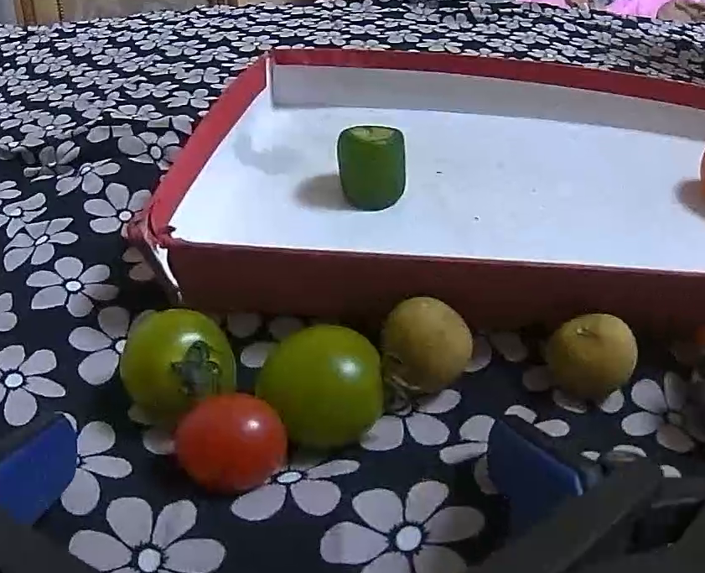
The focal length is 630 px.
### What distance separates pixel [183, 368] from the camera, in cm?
around 15.7 centimeters

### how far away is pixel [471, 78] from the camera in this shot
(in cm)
around 33.5 centimeters

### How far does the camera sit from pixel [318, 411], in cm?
around 15.8 centimeters

